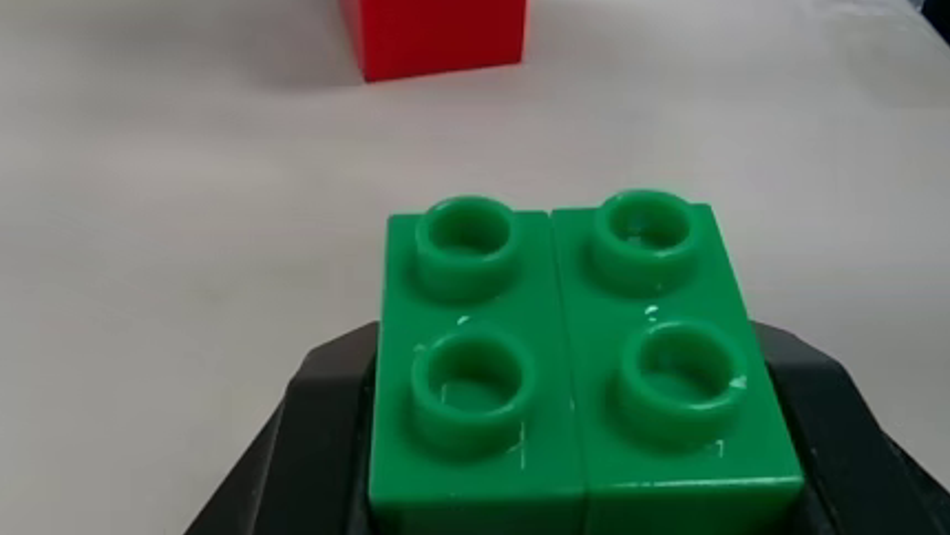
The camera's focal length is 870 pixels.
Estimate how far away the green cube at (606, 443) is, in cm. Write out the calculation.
Actual size: about 3.4 cm
Edge pixels: (369, 449), (790, 440)
Apparent size = sqrt((790 - 369)^2 + (449 - 440)^2) = 421 px
Depth = focal length * actual size / apparent size = 870 * 3.4 / 421 = 7.0 cm
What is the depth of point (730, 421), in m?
0.069
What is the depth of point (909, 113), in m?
0.162
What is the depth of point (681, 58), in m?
0.172
